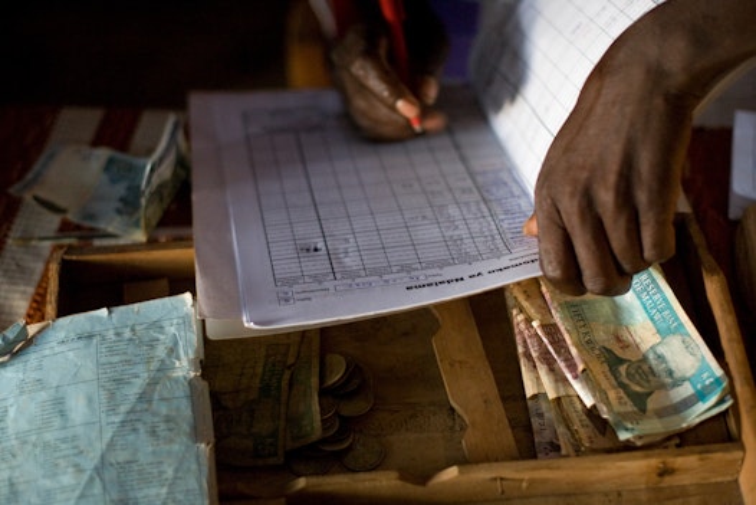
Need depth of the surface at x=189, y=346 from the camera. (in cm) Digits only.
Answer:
60.2
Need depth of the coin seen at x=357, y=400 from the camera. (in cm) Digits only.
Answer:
63.4
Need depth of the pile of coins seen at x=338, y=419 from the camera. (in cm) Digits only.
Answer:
62.3
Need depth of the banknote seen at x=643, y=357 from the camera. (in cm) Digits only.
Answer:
61.8
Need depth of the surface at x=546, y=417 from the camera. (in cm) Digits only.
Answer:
61.9
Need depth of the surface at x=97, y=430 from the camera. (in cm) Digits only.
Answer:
57.4
